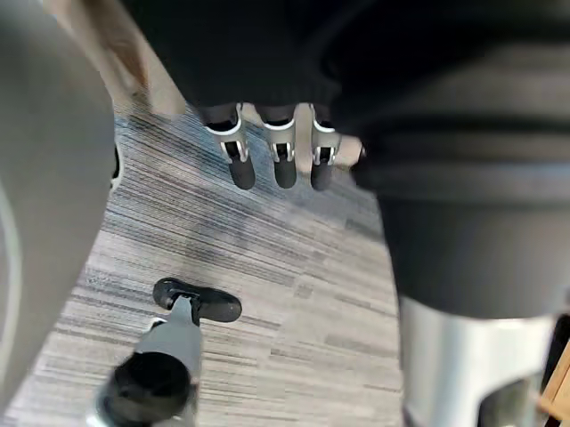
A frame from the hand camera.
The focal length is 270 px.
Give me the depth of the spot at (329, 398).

About 82.5 centimeters from the camera.

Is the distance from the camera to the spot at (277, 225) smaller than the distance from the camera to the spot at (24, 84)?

Nope.

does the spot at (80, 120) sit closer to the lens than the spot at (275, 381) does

Yep.

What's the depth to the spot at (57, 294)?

It's about 10.2 centimeters away.

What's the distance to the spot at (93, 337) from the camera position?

The spot at (93, 337) sits about 57.7 centimeters away.

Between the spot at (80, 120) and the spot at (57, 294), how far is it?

It's about 6.7 centimeters.

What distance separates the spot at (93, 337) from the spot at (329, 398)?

Best guess: 66.1 centimeters.

